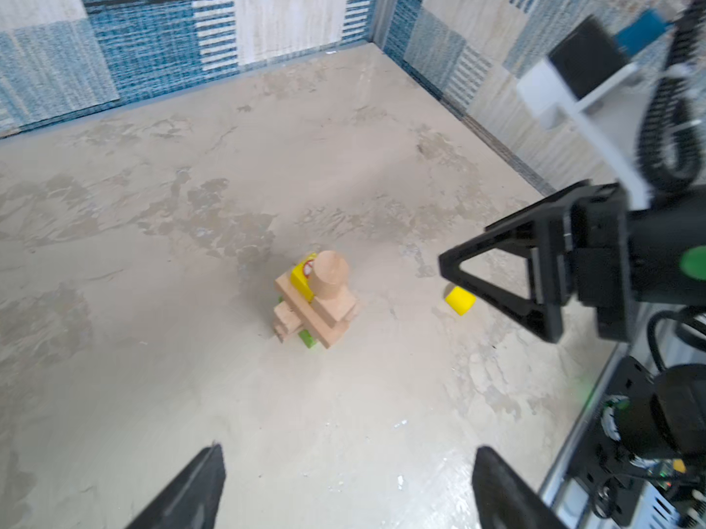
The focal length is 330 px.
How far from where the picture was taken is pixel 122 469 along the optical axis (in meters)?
0.303

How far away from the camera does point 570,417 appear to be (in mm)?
425

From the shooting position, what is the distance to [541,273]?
171 millimetres

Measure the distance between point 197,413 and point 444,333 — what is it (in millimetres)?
297

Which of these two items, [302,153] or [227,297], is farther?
[302,153]

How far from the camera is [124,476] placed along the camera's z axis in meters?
0.301

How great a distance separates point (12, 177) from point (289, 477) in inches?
18.42

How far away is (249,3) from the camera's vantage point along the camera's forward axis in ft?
1.749

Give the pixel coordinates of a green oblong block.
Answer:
(307,339)

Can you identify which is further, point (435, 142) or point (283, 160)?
point (435, 142)

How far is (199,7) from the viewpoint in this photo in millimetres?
487

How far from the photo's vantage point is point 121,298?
14.38 inches

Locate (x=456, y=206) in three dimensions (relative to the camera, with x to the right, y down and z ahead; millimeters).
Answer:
(171, -92, 549)

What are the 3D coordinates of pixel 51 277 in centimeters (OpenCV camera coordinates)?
(-32.9, 1.3, 35.8)

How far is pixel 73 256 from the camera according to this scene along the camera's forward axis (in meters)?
0.373

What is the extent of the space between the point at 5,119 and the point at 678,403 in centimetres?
84.8

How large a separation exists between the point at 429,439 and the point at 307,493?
0.137m

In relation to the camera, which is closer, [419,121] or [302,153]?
[302,153]
